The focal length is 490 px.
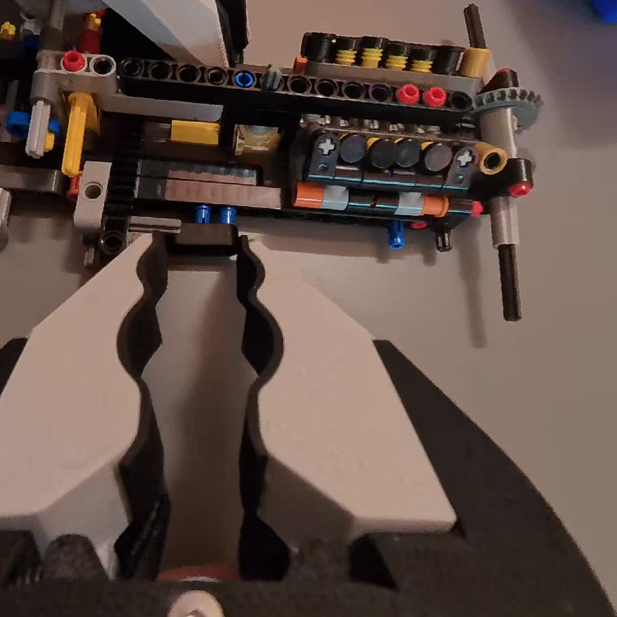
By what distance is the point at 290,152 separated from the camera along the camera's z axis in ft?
0.508

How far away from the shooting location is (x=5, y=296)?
0.134m

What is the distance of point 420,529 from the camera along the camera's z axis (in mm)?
69

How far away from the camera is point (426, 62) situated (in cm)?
15.8

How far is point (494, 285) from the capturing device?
0.601 feet

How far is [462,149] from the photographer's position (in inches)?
5.78

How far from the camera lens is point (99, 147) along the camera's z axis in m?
0.140

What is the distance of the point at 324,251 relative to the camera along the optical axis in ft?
0.552

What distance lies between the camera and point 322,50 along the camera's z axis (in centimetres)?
15.0
